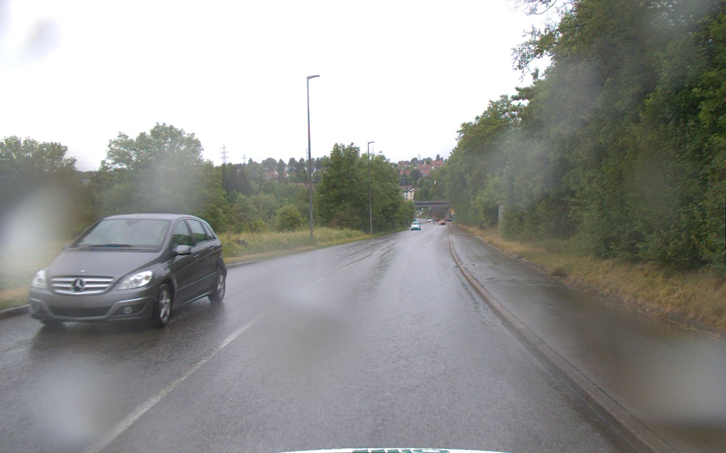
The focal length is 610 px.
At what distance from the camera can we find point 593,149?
14.7 meters

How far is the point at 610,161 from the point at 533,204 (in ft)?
40.4

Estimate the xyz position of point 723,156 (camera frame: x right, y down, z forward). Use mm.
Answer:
(5190, -928, 8936)

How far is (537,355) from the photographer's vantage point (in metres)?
7.06

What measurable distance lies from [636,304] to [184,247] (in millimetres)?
7589

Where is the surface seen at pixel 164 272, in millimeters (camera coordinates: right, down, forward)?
(-3029, 703, 9055)

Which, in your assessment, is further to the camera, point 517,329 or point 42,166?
point 42,166

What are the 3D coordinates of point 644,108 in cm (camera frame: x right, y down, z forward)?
(516, -204, 1142)

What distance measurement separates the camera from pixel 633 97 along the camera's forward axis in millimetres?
12633

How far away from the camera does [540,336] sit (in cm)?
769

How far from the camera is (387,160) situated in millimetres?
79656

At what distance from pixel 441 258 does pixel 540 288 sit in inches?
446

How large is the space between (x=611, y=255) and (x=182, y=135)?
181 ft

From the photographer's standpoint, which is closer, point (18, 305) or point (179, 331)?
point (179, 331)

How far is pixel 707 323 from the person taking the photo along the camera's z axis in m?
8.03

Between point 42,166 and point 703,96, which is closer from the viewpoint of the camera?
point 703,96

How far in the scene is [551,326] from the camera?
8.31m

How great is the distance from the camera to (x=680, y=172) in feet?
34.2

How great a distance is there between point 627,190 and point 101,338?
1030 cm

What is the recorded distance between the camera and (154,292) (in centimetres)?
879

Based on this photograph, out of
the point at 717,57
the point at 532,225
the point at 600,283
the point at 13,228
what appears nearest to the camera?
the point at 717,57

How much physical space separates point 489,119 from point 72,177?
4813 cm

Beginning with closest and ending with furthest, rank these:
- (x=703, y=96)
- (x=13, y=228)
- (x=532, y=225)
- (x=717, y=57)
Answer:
(x=703, y=96) → (x=717, y=57) → (x=532, y=225) → (x=13, y=228)
